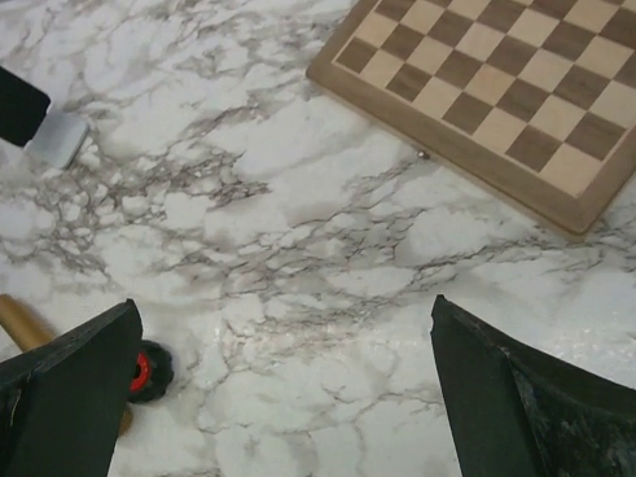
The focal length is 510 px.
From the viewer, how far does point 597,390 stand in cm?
8.2

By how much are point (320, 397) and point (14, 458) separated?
0.358 meters

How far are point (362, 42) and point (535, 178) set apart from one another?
207 millimetres

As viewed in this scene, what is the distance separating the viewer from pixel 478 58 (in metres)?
0.433

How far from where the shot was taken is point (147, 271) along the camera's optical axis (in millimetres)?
524

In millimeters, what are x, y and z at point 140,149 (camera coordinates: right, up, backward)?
(-203, 101, -576)

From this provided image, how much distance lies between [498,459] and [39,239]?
0.617 meters

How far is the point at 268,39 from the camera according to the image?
554 mm

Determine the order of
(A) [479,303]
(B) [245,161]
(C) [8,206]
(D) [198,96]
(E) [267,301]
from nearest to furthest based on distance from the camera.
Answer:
(A) [479,303] → (E) [267,301] → (B) [245,161] → (D) [198,96] → (C) [8,206]

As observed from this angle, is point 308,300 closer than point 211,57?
Yes

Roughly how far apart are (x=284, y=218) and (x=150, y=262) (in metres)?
0.154

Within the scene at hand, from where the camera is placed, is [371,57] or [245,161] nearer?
[371,57]

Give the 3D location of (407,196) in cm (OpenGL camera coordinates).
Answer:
(7.8, 3.7, -44.8)

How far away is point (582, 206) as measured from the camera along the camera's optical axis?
373 millimetres

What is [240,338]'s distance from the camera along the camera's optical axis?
465 millimetres

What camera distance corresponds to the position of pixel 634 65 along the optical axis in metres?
0.387

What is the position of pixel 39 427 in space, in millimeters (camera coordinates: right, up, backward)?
(-51, -35, -91)

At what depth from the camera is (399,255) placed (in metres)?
0.435

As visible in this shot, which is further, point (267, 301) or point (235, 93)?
point (235, 93)

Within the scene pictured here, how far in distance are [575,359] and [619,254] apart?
3.32 inches

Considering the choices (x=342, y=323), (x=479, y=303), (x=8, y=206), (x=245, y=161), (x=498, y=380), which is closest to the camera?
(x=498, y=380)

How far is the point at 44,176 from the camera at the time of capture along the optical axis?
62.0cm

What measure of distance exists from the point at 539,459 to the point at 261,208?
0.431 meters
